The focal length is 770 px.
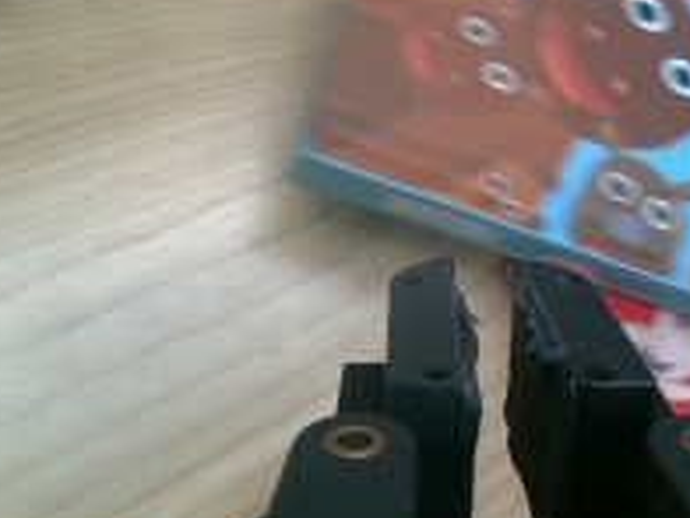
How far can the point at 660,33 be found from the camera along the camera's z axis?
6.50 inches

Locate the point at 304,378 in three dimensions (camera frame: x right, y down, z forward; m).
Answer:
(-0.007, 0.021, 0.132)

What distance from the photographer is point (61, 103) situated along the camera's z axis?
13.7cm

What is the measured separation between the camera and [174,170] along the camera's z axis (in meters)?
0.139

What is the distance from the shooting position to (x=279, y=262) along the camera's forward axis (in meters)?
0.138

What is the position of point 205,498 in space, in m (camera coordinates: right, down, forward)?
(-0.022, 0.038, 0.120)

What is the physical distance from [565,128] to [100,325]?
0.306ft

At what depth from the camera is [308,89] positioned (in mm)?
153

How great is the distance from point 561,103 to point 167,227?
8.0 centimetres

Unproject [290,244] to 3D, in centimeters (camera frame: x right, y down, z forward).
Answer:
(-0.9, -0.2, 14.0)

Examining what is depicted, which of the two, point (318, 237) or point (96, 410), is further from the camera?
point (318, 237)

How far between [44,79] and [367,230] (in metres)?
0.062

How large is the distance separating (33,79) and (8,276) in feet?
0.118

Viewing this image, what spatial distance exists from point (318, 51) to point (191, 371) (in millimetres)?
70

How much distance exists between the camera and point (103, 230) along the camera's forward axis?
0.131 metres

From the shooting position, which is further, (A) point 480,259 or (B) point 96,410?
(A) point 480,259

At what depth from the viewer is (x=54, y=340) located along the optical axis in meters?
0.123

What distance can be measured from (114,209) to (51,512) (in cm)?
5.0

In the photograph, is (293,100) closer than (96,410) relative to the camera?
No

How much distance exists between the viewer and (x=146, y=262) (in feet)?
0.431

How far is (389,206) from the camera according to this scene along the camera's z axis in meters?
0.140
